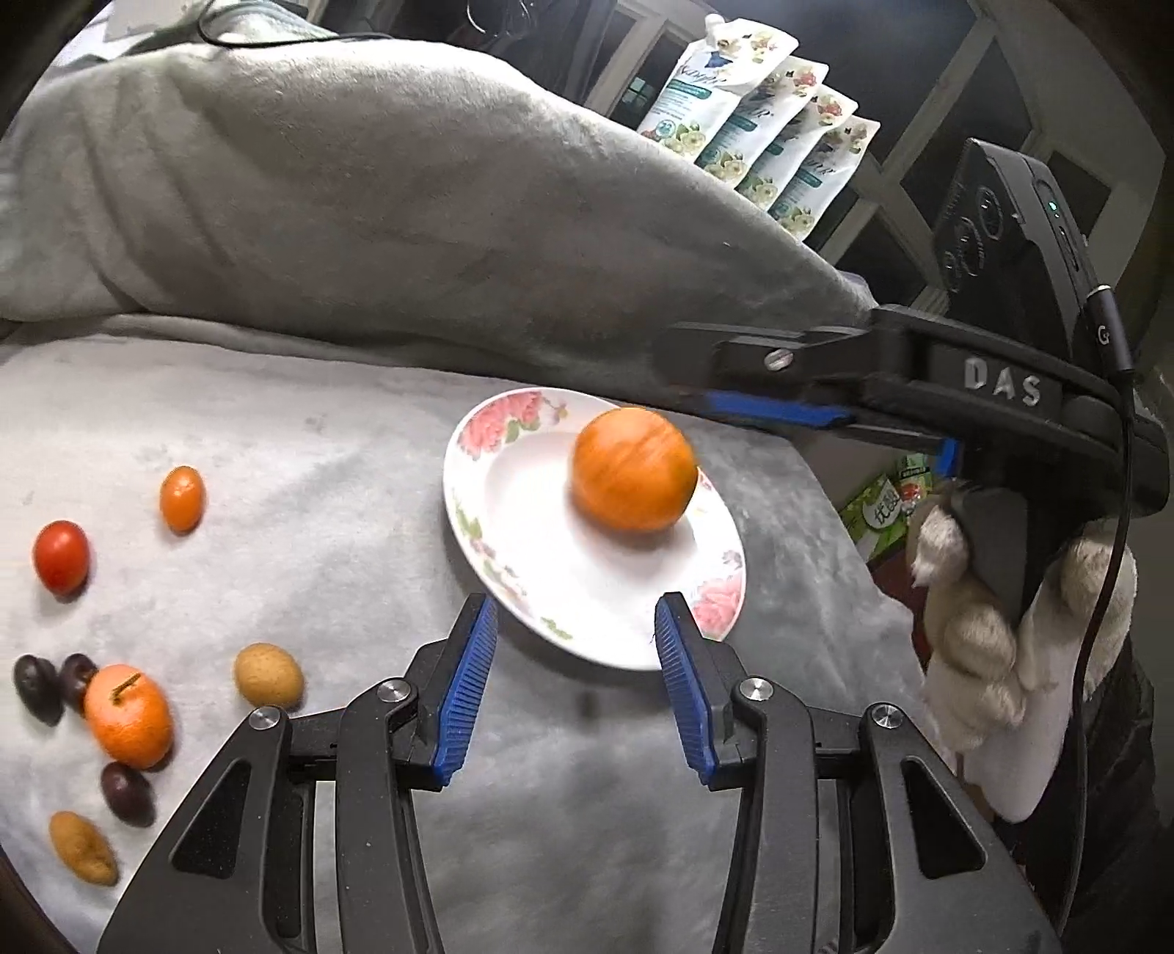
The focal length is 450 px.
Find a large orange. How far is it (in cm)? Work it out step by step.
Position in the image: (633, 468)
Edges: (571, 470), (697, 470)
Size in pixels = 697 - 571 = 126 px
Real size ≈ 6.9 cm
Distance = focal length · real size / size in pixels = 450 · 6.9 / 126 = 24.6 cm
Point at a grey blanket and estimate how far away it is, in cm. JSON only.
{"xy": [409, 203], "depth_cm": 19.2}
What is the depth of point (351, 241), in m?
0.198
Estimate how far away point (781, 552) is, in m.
0.334
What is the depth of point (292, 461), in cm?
19.5
